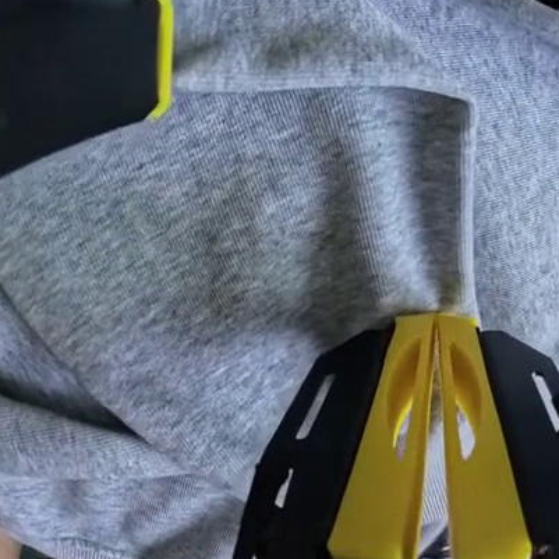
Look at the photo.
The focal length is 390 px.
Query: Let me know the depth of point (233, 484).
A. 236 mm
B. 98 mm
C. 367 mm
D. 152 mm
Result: D
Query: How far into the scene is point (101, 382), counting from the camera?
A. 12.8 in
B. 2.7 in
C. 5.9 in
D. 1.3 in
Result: C
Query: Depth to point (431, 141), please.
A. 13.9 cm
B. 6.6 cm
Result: A
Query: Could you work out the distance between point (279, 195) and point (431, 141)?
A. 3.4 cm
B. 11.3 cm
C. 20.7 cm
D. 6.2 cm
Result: D
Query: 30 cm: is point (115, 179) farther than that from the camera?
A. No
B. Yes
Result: A
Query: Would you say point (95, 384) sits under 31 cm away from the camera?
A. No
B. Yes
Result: B
